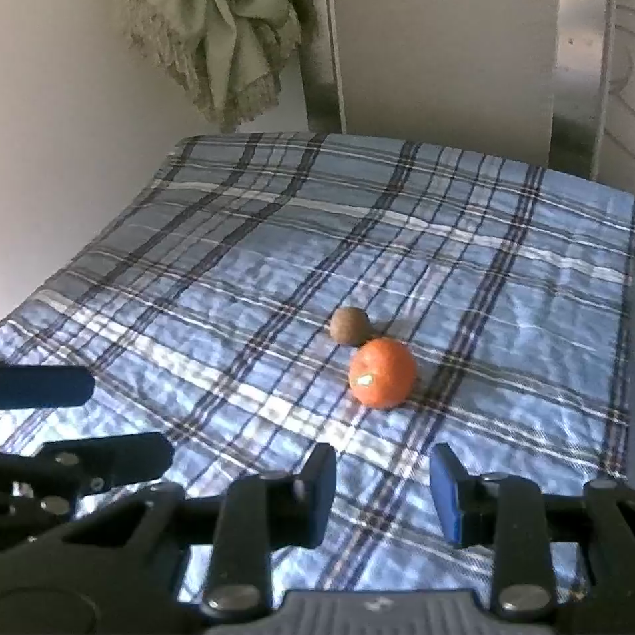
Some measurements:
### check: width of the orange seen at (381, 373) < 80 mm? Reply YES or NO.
YES.

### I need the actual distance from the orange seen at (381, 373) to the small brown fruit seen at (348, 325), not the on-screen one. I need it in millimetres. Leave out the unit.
60

